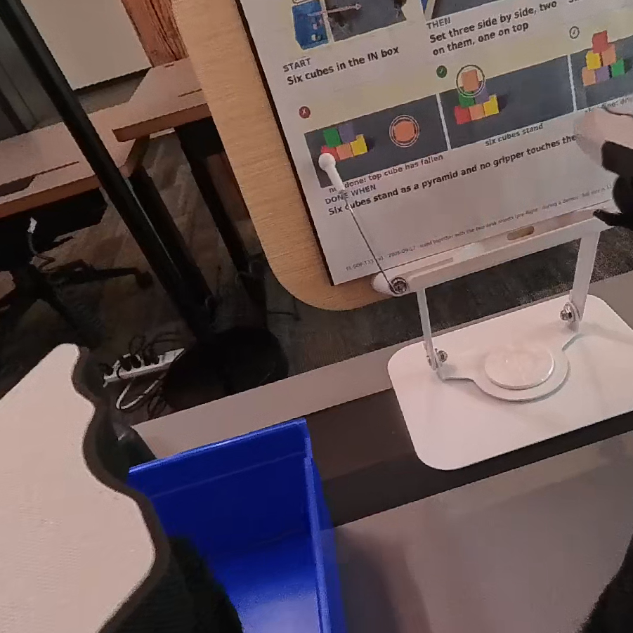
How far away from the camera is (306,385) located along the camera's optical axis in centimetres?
57.3

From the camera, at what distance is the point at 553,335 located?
507mm

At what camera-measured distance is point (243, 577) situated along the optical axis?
0.42 m

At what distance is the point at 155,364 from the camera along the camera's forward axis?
6.166 feet

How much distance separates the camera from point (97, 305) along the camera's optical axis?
2.52m

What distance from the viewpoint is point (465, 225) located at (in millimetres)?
374

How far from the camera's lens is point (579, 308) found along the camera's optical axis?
1.605ft

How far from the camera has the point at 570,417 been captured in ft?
1.41

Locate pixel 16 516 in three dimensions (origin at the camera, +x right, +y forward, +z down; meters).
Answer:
(-0.039, 0.083, 0.028)

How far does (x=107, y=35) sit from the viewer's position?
4.93 meters

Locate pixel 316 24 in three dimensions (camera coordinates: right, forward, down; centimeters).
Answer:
(0.5, 33.8, -16.5)
